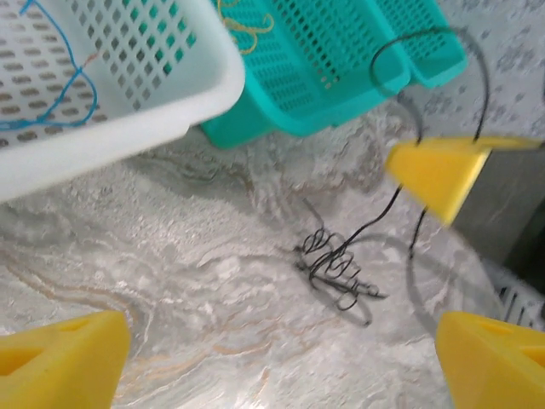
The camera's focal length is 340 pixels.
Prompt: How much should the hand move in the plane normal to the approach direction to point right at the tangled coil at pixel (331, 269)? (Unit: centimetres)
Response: right: 5.3 centimetres; down: 13.7 centimetres

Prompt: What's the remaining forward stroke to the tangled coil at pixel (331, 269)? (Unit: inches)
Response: roughly 8.4 inches

